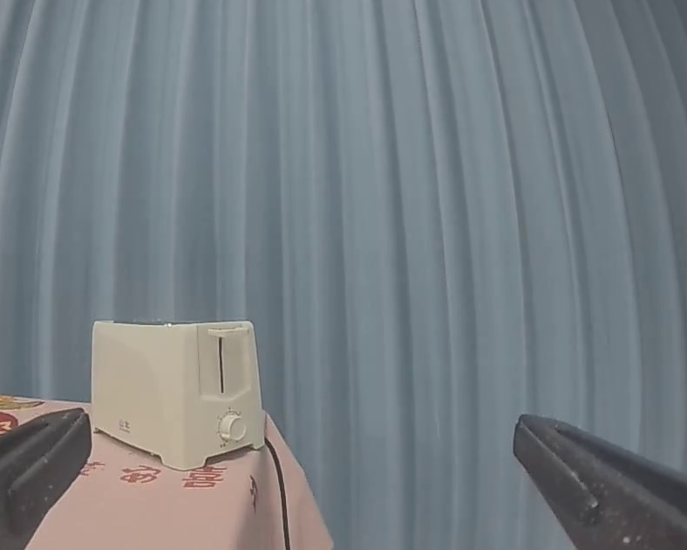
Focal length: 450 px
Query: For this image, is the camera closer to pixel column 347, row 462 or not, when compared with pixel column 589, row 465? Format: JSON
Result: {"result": false}
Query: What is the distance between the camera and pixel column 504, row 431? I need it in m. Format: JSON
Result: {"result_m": 1.32}
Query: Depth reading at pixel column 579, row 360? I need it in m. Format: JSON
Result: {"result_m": 1.32}
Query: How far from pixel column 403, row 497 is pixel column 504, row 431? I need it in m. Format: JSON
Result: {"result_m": 0.35}
